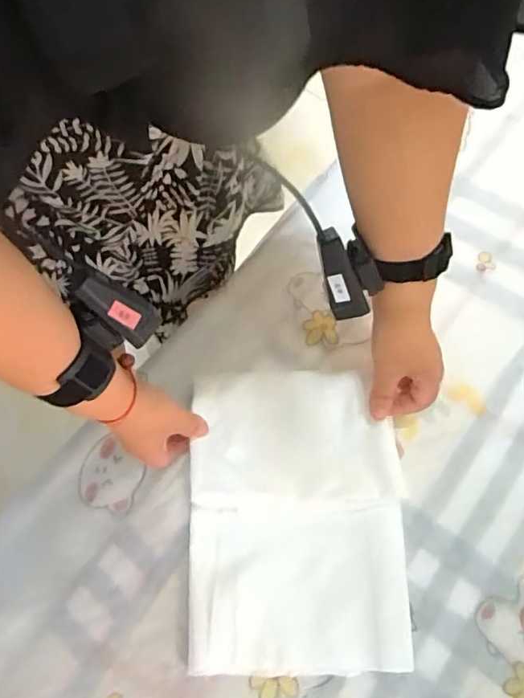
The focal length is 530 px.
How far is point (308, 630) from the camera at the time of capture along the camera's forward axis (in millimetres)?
473

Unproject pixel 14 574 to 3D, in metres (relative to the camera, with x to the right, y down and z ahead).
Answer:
(-0.241, 0.220, 0.514)

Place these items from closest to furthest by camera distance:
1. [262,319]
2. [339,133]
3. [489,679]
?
[339,133] → [489,679] → [262,319]

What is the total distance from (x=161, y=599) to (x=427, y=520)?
0.271m

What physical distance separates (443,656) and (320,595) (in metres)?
0.121

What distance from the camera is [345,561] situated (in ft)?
1.626

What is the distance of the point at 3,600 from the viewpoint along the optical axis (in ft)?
1.649

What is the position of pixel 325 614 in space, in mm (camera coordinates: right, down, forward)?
(57, 242, 478)

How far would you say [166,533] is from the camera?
51.9cm

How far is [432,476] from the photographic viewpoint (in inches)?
21.44

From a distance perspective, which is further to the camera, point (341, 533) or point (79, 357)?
point (341, 533)

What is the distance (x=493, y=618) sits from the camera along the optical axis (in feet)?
1.589

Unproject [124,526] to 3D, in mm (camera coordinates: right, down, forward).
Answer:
(-137, 177, 525)

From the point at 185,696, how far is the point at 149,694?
3.2 centimetres

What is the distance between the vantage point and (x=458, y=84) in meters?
0.245

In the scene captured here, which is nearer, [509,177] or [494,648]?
[494,648]

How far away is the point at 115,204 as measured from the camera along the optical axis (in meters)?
0.511

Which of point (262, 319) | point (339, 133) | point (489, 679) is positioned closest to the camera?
point (339, 133)

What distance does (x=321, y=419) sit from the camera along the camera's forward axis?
0.529 metres

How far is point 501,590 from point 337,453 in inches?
7.78

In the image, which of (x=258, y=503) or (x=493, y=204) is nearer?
(x=258, y=503)

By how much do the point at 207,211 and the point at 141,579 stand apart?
15.46 inches
